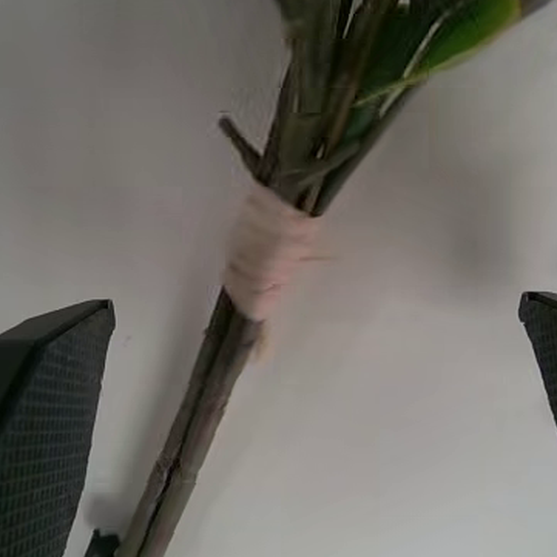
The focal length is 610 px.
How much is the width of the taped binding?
0.013 metres
